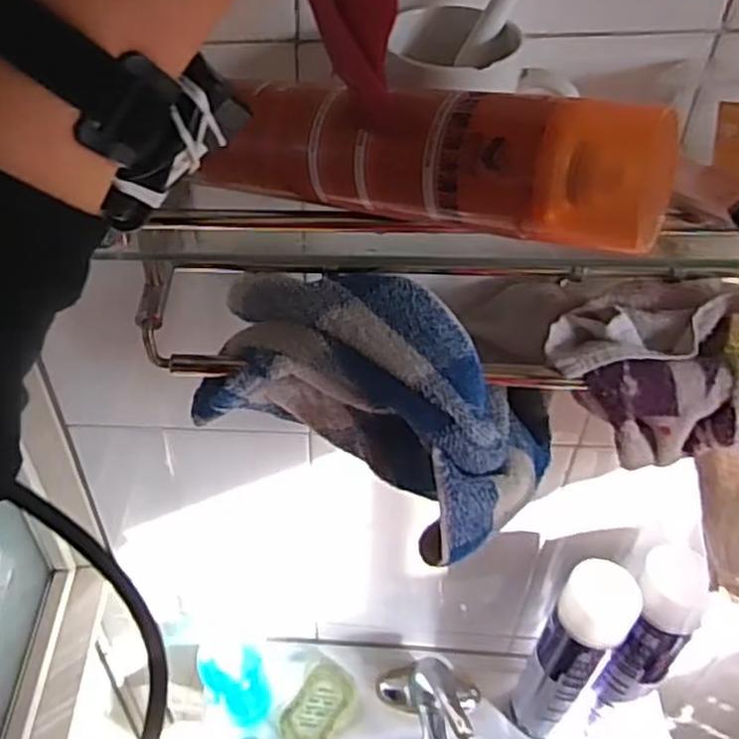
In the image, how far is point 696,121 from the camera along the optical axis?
1.593 ft

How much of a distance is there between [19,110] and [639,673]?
852 millimetres

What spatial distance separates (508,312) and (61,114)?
16.09 inches

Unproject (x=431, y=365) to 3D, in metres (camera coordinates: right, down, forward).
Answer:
(0.032, -0.006, 0.454)

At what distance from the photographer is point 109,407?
1.059m

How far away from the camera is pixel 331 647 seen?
1034 mm

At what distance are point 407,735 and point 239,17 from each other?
881mm

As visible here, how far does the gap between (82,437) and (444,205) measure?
0.746 metres

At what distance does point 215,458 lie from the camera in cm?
133.0

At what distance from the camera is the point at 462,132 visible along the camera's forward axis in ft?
1.052

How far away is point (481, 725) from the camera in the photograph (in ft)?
3.321

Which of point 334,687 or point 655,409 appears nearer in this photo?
point 655,409

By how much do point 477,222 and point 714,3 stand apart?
9.33 inches

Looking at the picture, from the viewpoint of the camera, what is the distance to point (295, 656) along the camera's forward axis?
1.029 meters

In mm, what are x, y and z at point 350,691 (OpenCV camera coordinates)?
(-38, 394, 1011)

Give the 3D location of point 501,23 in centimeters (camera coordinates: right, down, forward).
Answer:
(7.0, -19.3, 40.1)

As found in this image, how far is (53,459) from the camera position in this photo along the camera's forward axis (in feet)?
2.404

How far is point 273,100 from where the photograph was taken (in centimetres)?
36.7

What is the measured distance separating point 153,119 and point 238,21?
23.9 cm

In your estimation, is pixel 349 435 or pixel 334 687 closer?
pixel 349 435
